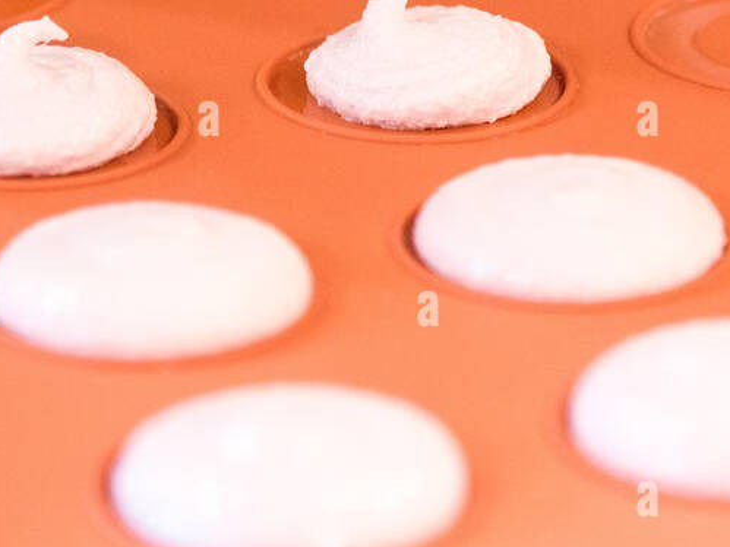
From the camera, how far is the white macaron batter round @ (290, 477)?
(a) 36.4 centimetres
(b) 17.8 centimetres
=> a
